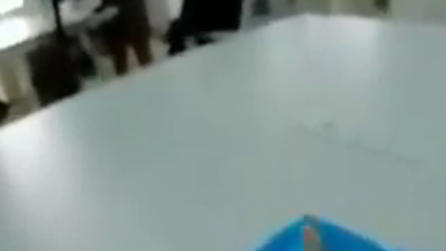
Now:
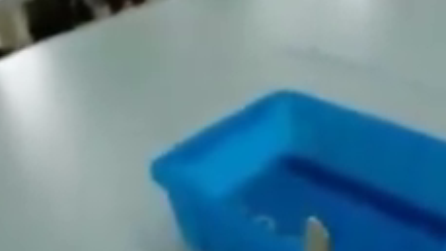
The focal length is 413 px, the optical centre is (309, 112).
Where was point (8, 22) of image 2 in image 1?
[11, 73]
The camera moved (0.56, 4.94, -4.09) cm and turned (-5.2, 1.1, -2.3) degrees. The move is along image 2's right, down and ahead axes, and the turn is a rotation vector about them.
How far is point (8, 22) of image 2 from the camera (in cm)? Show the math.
Same point in image 1: (11, 73)
Lens distortion: too large to triangulate
Depth by eye: about 236.0 cm
